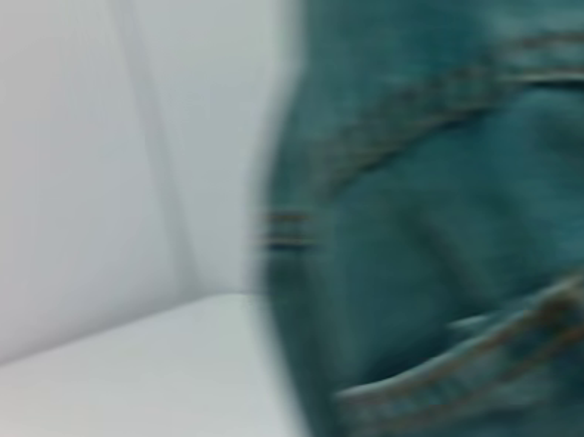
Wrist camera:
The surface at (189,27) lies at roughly 101.5 cm from the camera.
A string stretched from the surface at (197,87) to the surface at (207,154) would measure 7.8 cm.
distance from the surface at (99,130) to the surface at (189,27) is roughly 15.9 cm
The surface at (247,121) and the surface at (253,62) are 6.8 cm apart.
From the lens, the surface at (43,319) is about 100.5 cm away.
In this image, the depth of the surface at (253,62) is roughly 99.3 cm.
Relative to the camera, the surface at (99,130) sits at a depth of 104.4 cm.
